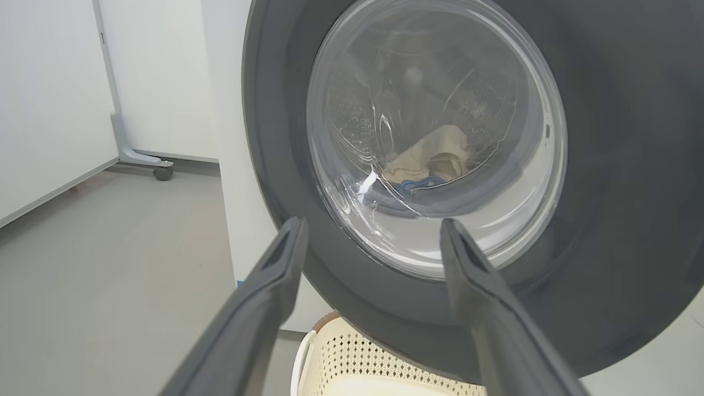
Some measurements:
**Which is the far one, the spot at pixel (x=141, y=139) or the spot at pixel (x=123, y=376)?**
the spot at pixel (x=141, y=139)

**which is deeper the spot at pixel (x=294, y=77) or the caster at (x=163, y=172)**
the caster at (x=163, y=172)

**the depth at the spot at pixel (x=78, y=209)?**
109.9 centimetres

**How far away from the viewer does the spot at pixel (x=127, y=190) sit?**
121.3 centimetres

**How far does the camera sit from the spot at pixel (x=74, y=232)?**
99.5 centimetres

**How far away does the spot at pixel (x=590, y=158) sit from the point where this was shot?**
22.6 centimetres

